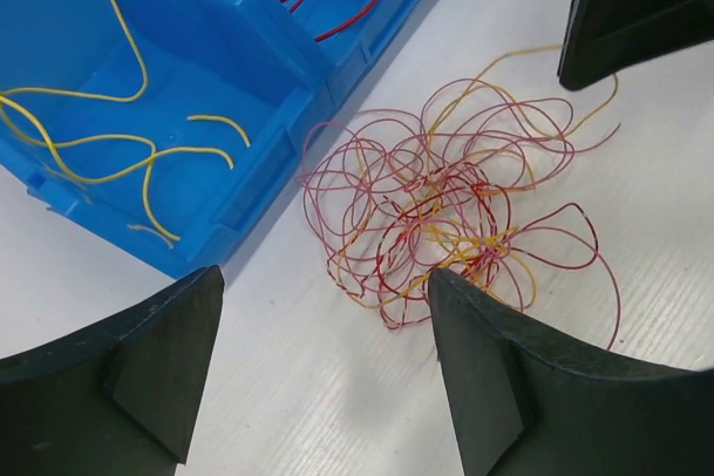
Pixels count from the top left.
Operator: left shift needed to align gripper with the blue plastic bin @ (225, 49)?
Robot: yes
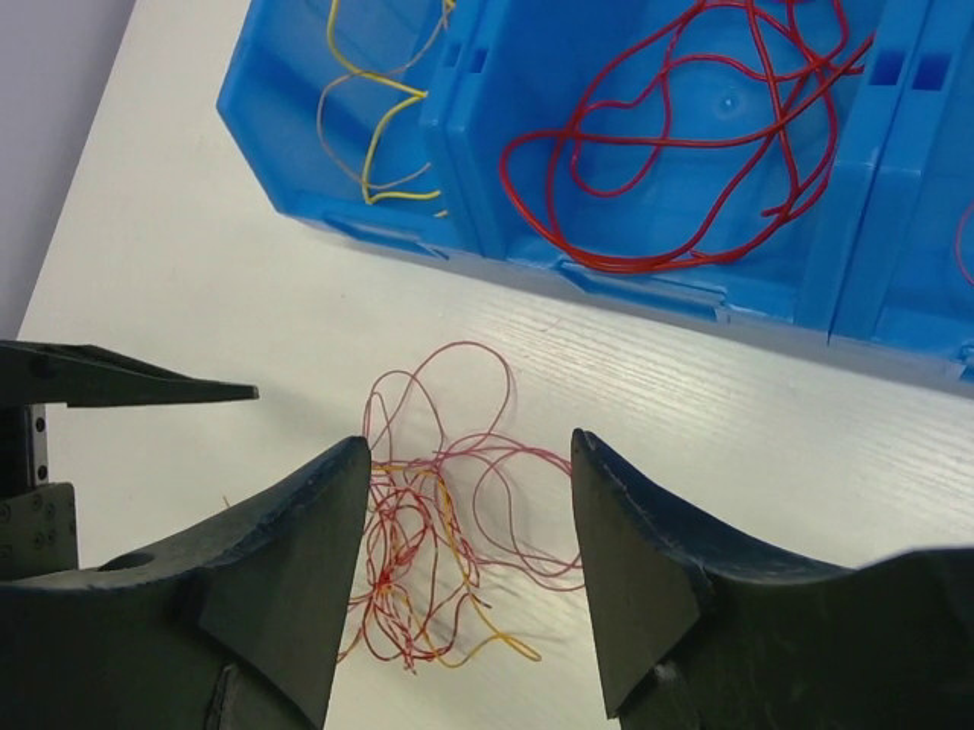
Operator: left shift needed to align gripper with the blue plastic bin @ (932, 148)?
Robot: no
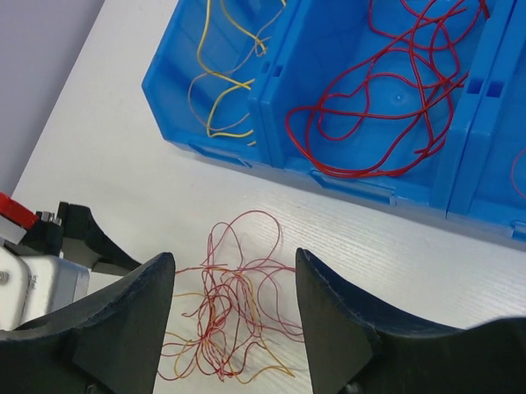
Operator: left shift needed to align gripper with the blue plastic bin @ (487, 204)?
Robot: no
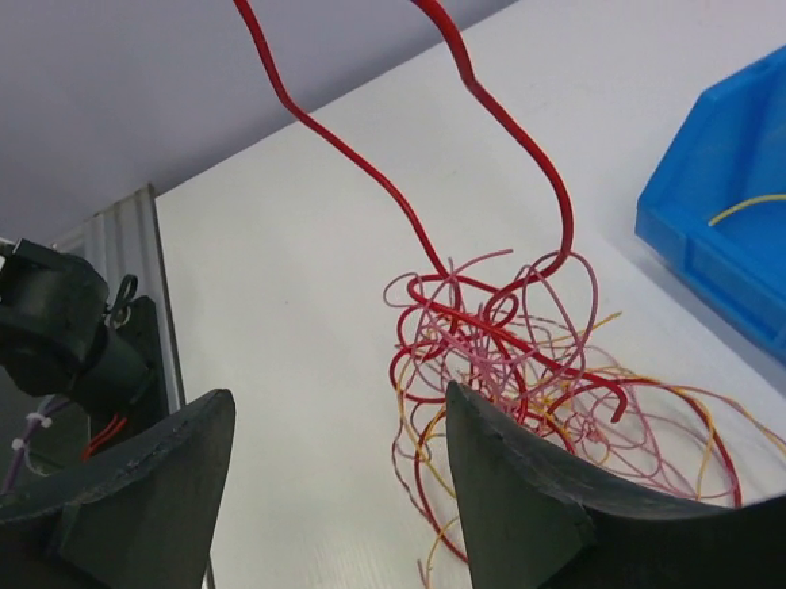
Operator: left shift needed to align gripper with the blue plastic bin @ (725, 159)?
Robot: no
